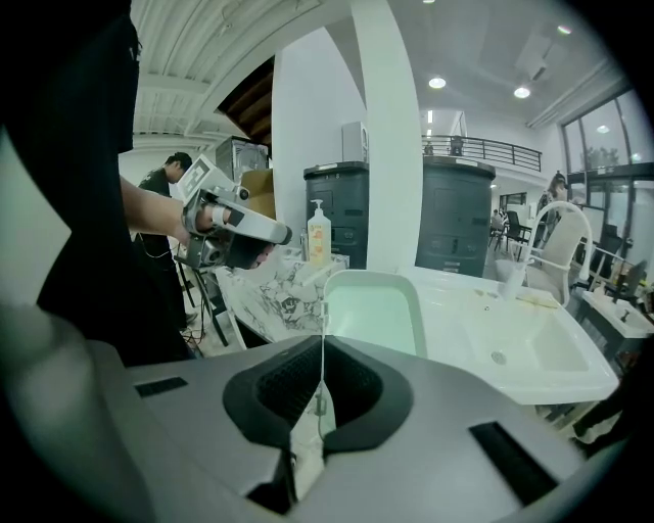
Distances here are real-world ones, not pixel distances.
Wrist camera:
The spot at pixel (325, 131) and the spot at pixel (451, 329) are 1.997 metres apart.
In the comparison between the spot at pixel (306, 288) and the spot at pixel (217, 260), the closer to the camera is the spot at pixel (217, 260).
The spot at pixel (217, 260) lies at a distance from the spot at pixel (364, 180) of about 0.947 metres.
The spot at pixel (195, 234) sits 0.201 metres from the camera.
Seen from the camera, the spot at pixel (364, 180) lies at a depth of 0.908 metres.
The spot at pixel (297, 291) appears at a camera distance of 0.453 metres.
The estimated distance from the spot at pixel (195, 234) to the spot at pixel (306, 288) is 0.346 metres.
